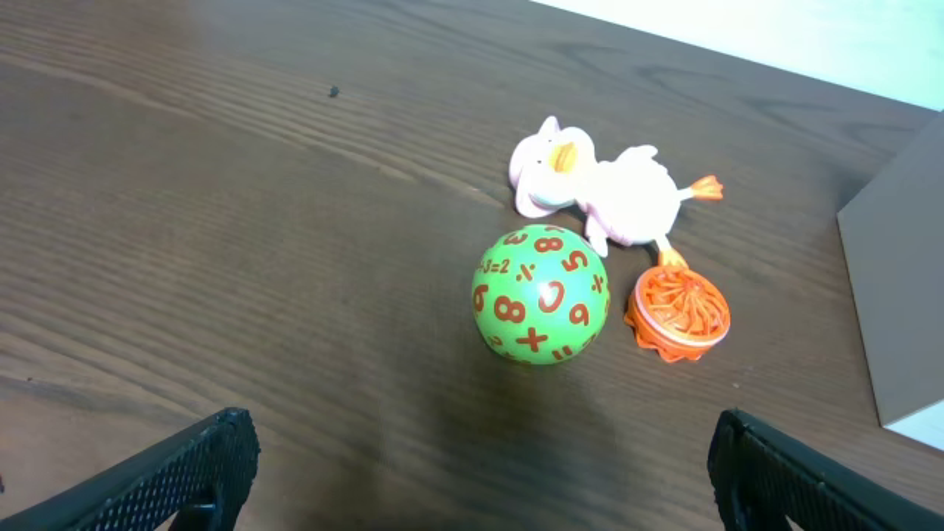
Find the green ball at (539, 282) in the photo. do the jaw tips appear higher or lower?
Lower
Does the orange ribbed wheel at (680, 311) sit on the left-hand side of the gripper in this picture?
No
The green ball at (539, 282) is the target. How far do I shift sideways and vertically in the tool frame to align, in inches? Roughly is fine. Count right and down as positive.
(1, 1)
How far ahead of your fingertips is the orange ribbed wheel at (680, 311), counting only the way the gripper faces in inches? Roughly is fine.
6
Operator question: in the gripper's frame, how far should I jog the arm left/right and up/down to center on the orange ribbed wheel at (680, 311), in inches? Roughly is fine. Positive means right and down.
(4, 2)
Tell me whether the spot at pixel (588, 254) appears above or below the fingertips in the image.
Above
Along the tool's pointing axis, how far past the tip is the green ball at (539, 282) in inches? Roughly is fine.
4
